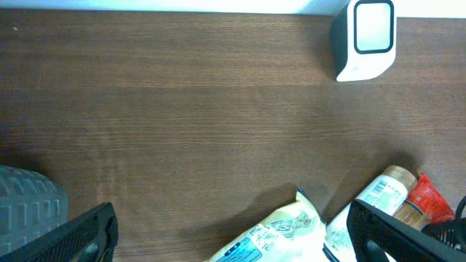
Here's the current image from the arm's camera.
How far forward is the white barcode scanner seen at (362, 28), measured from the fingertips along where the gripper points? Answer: 35.7cm
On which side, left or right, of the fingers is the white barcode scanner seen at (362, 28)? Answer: right
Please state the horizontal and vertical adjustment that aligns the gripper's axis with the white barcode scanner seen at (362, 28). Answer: right 21.4cm and up 5.5cm
